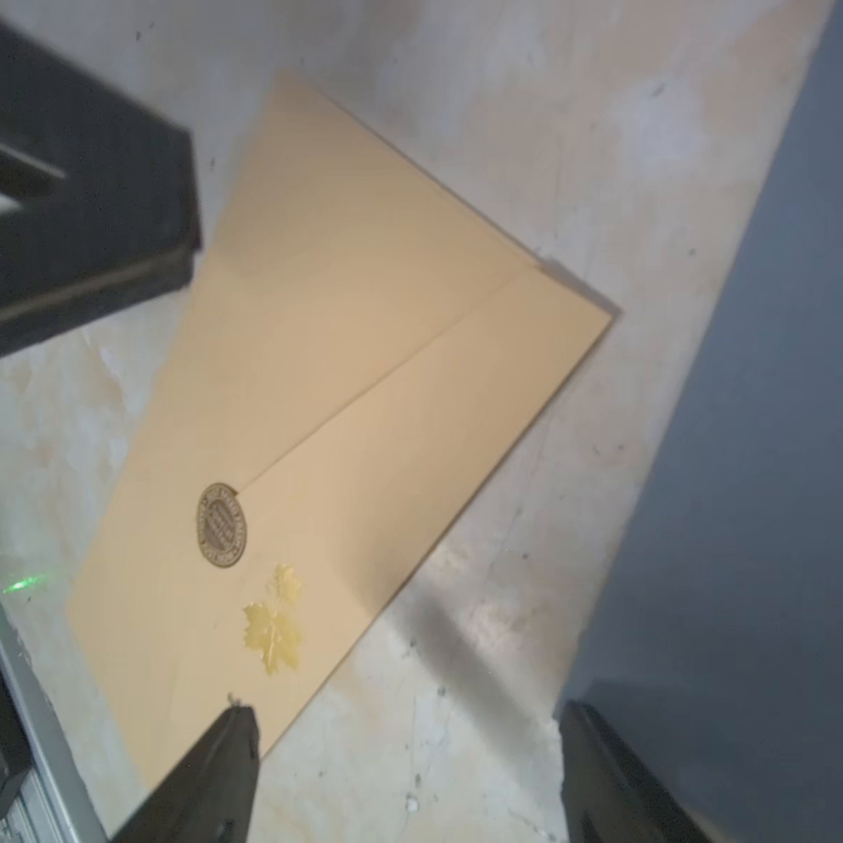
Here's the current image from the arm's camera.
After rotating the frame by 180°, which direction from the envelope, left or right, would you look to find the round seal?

right

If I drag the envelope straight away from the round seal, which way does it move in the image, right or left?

right

